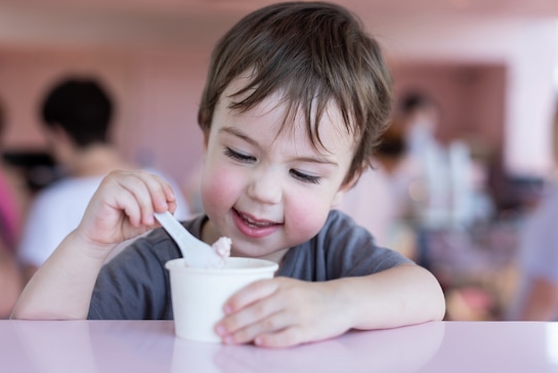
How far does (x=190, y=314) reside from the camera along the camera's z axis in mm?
693

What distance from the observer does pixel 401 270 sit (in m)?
0.90

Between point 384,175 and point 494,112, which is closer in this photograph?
point 384,175

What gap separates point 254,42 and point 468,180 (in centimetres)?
374

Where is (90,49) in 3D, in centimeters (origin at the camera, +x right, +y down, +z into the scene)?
(-162, -118, 672)

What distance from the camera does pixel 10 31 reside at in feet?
20.8

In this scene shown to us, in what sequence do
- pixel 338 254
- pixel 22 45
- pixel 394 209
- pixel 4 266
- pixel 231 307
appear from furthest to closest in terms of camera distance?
pixel 22 45
pixel 394 209
pixel 4 266
pixel 338 254
pixel 231 307

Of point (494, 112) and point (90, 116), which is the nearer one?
point (90, 116)

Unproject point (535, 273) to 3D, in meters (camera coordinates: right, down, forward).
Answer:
(0.80, 0.27, 2.45)

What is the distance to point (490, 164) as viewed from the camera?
729cm

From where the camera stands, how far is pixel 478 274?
3.44 m

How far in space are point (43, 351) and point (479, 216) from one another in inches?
165

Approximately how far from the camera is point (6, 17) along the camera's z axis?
630 centimetres

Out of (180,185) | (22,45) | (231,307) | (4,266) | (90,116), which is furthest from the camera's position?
(180,185)

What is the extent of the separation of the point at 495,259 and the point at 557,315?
1.26 metres

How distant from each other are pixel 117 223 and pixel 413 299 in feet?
1.12

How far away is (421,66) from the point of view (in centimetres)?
812

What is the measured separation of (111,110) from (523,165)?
5.32 meters

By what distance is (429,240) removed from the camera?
12.1ft

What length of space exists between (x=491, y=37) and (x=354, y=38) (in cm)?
644

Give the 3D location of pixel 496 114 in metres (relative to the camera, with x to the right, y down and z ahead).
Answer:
(2.07, -0.69, 7.52)

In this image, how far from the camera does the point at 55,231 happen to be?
240 centimetres

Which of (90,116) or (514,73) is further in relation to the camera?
(514,73)
